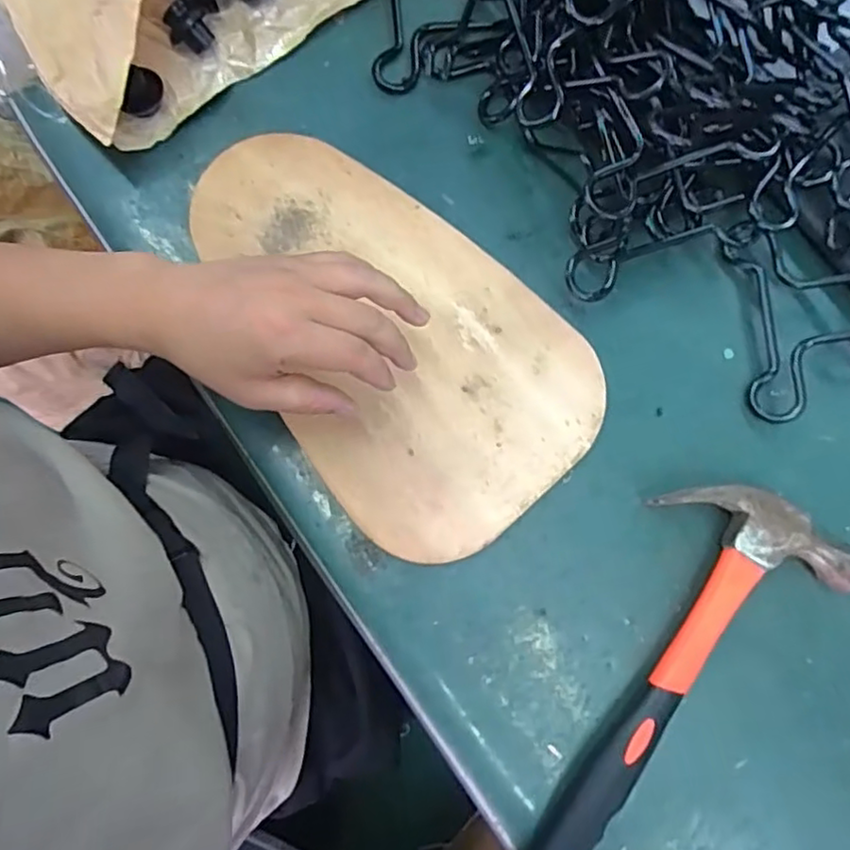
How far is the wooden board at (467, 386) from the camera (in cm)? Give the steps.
Edges: (206, 168), (538, 499)
Actual span ≈ 35.2 cm
Span in the image = √((538 − 206)² + (499 − 168)²) = 469 px
Focal length ≈ 640 px
Distance = focal length × actual span ÷ span in the image = 640 × 35.2 ÷ 469 = 48.0 cm
